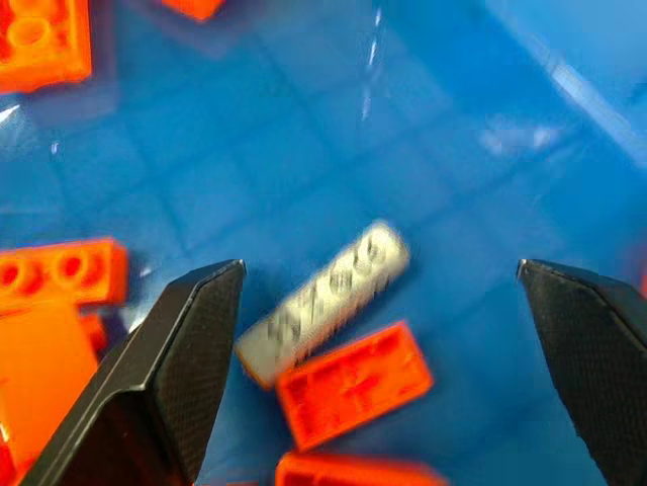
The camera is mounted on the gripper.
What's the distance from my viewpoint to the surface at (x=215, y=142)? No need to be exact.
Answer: around 13 cm
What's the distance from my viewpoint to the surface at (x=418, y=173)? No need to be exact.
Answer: around 13 cm
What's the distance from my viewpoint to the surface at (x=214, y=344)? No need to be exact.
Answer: around 8 cm
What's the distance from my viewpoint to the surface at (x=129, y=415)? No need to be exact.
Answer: around 6 cm
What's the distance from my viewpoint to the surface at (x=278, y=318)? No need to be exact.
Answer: around 10 cm
